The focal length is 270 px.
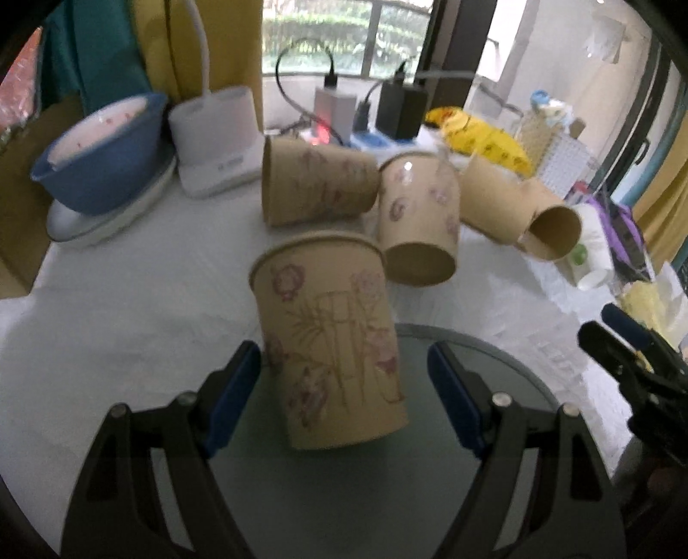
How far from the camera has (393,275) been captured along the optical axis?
0.591ft

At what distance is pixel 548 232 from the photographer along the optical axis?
0.23 m

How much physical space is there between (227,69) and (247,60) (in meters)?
0.02

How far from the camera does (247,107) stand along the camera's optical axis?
0.21 m

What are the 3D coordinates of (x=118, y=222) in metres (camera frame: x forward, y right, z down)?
(0.168, -0.198, -0.049)

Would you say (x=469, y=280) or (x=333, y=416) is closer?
(x=333, y=416)

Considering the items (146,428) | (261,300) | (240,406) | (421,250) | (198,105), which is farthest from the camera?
(198,105)

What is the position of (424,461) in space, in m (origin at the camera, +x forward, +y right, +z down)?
(0.115, 0.046, 0.101)

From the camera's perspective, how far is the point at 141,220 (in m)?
0.19

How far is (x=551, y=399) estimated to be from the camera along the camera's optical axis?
136mm

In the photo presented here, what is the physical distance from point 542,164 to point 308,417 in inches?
15.71

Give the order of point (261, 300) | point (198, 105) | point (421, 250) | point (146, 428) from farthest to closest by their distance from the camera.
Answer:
point (198, 105) → point (421, 250) → point (261, 300) → point (146, 428)

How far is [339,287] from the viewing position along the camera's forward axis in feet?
0.32

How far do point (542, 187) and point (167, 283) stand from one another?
366mm

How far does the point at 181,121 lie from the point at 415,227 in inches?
9.15

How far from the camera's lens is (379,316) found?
0.10m

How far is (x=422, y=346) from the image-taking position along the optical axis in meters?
0.16

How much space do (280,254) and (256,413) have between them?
0.09m

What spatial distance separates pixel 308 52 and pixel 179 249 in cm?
170.8

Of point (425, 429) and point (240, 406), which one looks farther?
point (425, 429)

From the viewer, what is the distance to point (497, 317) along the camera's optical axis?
0.18 m

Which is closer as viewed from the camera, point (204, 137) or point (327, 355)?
point (327, 355)

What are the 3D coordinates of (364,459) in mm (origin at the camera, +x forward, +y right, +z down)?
(114, 12, 95)
